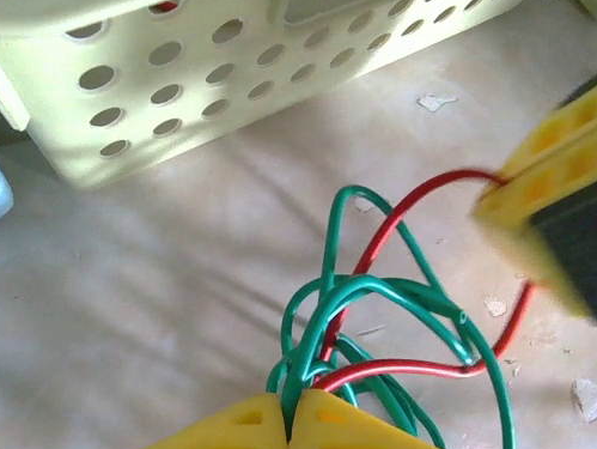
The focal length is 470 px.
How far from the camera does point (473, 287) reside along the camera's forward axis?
0.512 feet

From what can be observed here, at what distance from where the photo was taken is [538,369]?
15.1 cm

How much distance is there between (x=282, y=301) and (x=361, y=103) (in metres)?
0.078

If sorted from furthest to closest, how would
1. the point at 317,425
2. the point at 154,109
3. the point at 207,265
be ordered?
1. the point at 207,265
2. the point at 154,109
3. the point at 317,425

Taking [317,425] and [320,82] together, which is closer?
[317,425]

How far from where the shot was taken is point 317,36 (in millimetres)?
128

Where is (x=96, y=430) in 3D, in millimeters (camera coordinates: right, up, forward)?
(-52, -53, 116)

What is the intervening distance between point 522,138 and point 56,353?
0.576 feet

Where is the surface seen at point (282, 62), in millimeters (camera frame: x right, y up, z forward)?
(-4, 44, 130)

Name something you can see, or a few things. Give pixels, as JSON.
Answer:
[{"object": "green cable", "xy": [388, 289]}]

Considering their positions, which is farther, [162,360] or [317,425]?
[162,360]

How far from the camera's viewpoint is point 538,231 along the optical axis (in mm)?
102

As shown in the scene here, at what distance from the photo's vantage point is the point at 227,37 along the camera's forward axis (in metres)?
0.107

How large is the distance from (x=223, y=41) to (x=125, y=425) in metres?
0.098

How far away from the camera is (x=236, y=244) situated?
0.143 m

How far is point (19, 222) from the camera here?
130 millimetres

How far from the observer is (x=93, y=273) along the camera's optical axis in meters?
0.130

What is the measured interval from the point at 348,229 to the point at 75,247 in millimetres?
82
